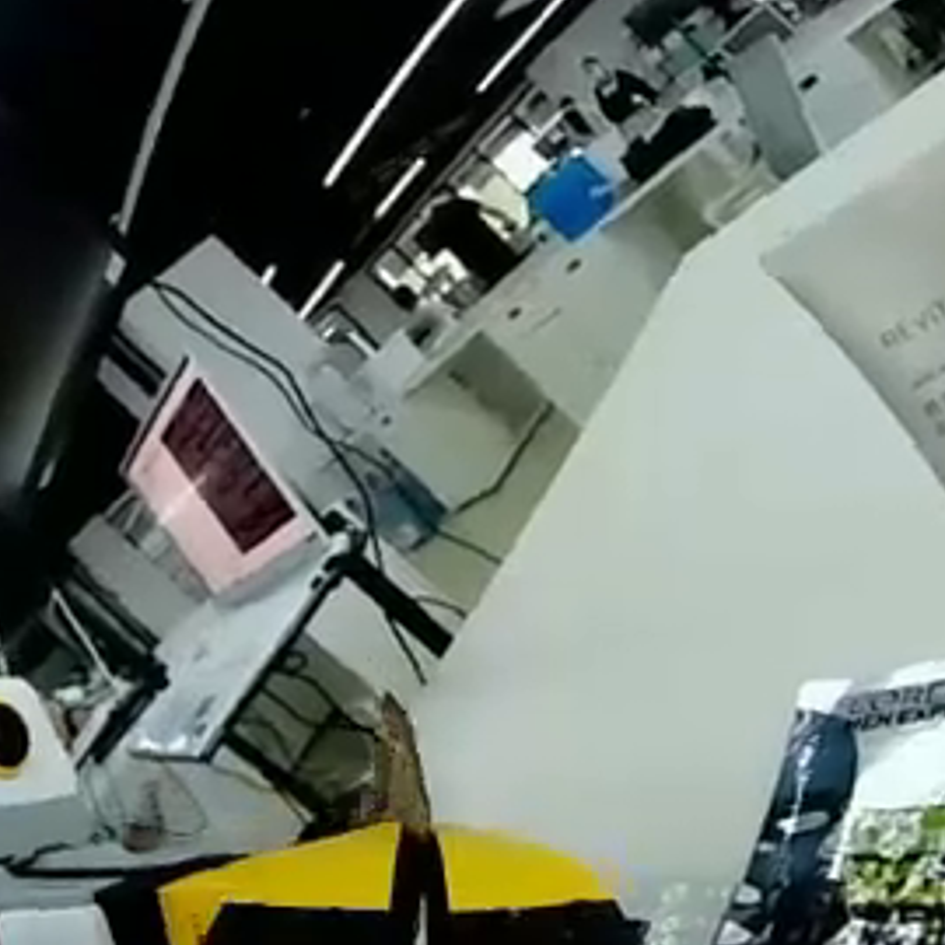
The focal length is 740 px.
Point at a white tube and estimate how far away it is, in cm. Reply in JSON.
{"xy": [939, 281], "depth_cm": 11.2}
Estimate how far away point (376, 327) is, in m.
5.19
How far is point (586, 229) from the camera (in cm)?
269.8
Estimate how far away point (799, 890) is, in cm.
21.1
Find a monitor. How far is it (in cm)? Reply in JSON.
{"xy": [215, 498], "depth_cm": 81.9}
